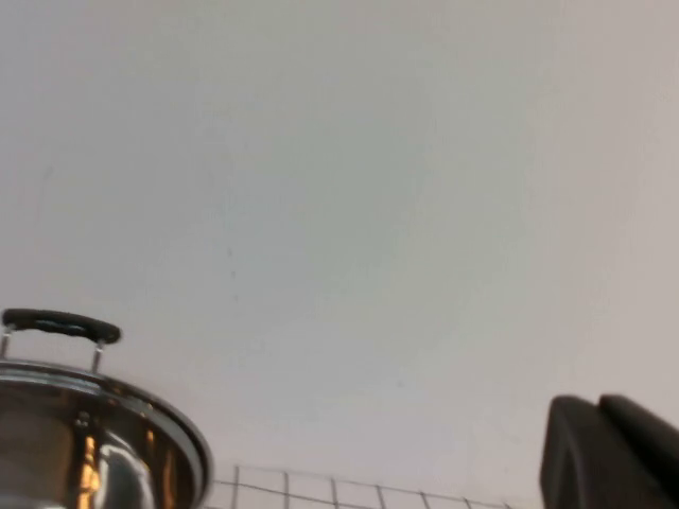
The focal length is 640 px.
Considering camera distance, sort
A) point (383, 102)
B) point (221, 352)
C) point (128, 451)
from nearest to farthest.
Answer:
point (128, 451) → point (383, 102) → point (221, 352)

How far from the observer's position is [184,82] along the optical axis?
48.9 centimetres

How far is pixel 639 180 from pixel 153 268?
1.388ft

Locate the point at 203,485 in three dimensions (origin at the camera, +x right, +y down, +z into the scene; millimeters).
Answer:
(-73, 118, 353)

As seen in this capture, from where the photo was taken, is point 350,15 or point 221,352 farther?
point 221,352

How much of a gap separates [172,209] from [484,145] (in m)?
0.258

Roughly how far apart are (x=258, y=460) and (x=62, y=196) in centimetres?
29.0

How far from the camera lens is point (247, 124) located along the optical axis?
50.3 cm

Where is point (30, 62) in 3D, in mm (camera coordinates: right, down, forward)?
(-223, -150, 472)

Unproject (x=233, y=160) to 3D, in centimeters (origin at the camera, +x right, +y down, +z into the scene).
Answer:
(-8.2, -8.6, 51.4)

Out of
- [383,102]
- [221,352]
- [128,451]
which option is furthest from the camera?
[221,352]

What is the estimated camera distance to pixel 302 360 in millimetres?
585

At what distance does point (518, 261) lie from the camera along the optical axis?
57.0 centimetres

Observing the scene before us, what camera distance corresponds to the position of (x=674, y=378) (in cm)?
63.4

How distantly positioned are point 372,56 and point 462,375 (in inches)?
11.81

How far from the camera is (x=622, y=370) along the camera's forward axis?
0.624 m

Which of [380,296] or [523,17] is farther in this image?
[380,296]

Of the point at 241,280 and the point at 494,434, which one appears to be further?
the point at 494,434

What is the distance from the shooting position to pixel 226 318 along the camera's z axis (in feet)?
1.838

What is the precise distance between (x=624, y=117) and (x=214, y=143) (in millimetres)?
337

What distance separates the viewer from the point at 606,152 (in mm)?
548

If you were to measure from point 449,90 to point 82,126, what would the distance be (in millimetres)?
282

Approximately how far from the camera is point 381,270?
1.832 feet
